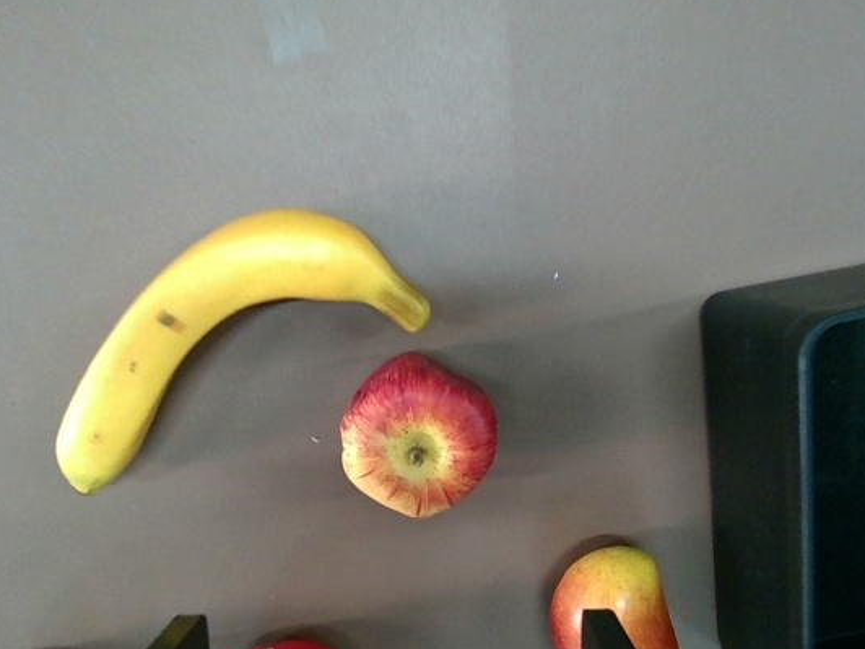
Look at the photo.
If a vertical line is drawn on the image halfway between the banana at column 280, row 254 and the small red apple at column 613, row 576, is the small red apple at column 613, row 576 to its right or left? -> right
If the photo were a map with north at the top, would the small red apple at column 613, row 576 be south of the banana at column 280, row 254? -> yes
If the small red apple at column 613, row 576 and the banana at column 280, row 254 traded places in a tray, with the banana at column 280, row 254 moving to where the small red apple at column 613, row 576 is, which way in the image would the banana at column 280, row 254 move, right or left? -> right
